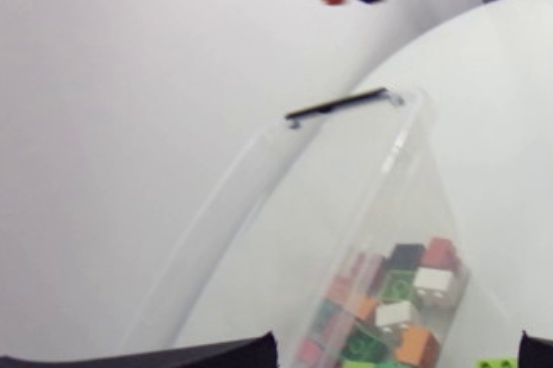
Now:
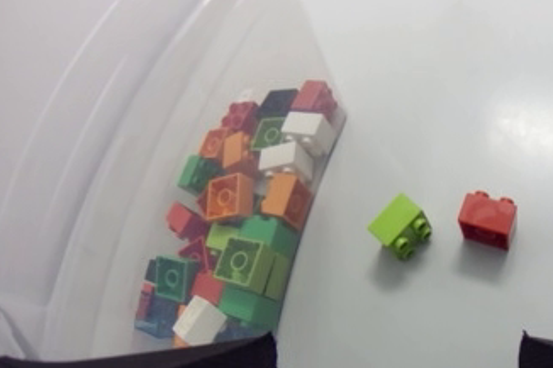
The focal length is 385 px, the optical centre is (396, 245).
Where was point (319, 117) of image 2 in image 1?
[449, 274]
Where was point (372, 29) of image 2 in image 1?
[485, 185]
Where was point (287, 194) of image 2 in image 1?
[422, 345]
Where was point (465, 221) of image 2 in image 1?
out of view
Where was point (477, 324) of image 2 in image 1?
out of view
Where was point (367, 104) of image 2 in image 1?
[486, 261]
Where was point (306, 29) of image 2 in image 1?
[442, 197]
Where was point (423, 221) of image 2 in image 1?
out of view
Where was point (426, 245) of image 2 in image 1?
out of view
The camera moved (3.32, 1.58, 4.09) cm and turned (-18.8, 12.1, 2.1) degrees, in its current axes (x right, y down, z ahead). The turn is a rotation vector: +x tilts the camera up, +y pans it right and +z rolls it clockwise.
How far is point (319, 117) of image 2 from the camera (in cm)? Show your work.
Match in image 1: (449, 274)
Lens distortion: too large to triangulate
Depth by eye ≈ 27.4 cm
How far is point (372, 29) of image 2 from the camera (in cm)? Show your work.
Match in image 1: (485, 185)
Lens distortion: too large to triangulate
Depth by eye ≈ 34.5 cm
